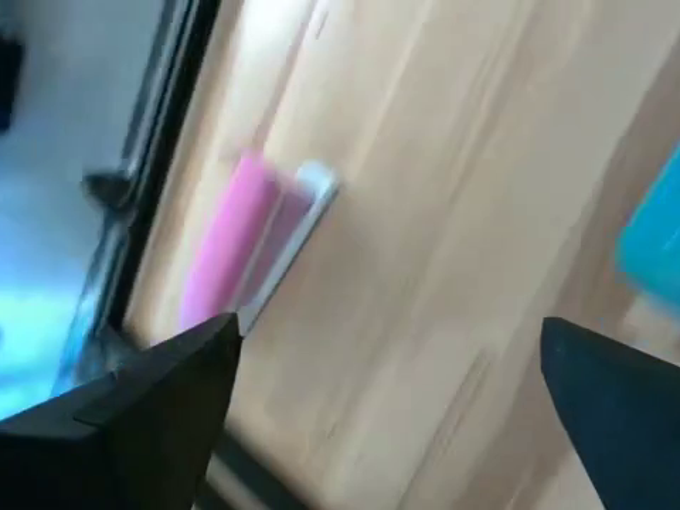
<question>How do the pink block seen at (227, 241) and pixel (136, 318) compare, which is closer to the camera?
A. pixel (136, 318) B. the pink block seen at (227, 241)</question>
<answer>B</answer>
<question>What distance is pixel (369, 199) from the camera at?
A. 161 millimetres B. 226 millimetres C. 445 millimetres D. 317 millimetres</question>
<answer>D</answer>
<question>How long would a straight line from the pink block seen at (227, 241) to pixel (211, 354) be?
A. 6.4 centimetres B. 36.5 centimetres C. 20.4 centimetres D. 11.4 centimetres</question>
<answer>C</answer>
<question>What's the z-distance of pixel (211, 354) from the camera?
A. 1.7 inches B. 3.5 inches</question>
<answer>B</answer>
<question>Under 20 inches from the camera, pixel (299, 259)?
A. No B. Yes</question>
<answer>B</answer>
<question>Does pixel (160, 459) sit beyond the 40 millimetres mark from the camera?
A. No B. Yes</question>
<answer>B</answer>
